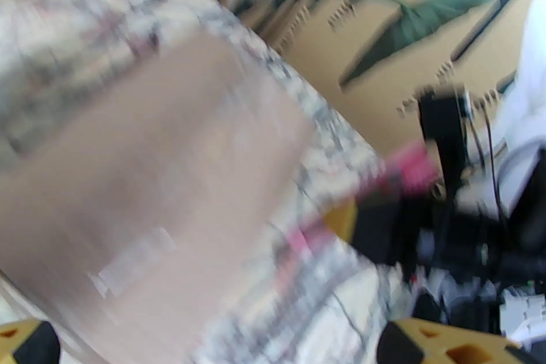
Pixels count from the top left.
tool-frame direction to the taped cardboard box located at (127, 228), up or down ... down
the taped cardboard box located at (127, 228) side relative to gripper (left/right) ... left
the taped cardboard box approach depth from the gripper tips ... 8.9 cm
